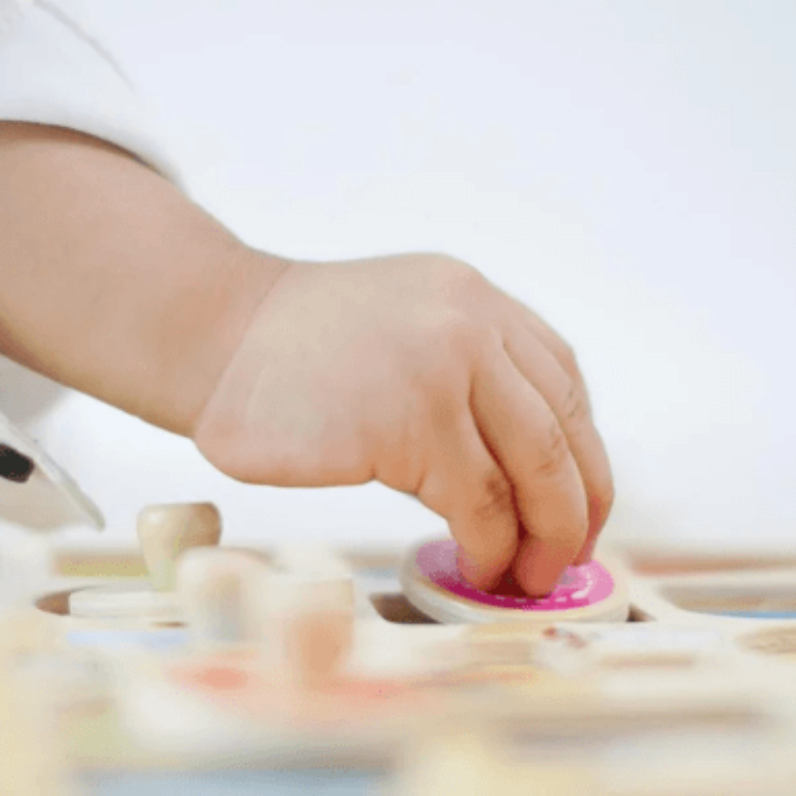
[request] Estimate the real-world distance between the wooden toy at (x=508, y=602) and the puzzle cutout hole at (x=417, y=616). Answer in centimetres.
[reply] 2.6
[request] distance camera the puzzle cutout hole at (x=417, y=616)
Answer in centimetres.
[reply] 42.9
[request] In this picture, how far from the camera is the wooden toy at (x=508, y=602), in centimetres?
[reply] 41.2
